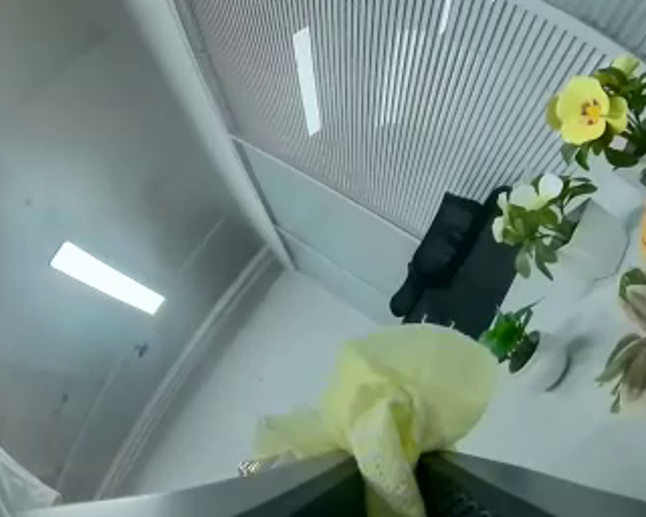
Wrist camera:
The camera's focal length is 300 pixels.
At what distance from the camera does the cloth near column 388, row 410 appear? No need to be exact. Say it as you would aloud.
Nine centimetres
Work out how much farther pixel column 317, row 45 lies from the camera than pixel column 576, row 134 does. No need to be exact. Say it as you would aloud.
Seventy-five centimetres
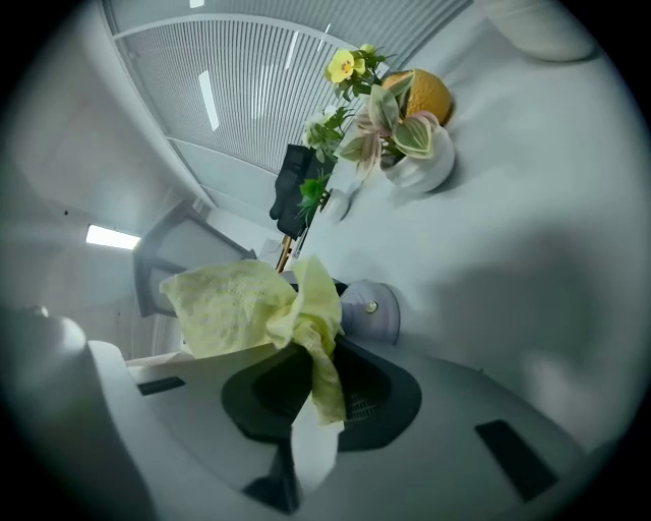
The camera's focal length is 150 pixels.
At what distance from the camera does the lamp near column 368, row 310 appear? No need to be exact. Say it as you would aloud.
Eleven centimetres
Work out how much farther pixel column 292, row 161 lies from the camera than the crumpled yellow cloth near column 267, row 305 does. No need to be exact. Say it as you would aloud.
Seventy-six centimetres
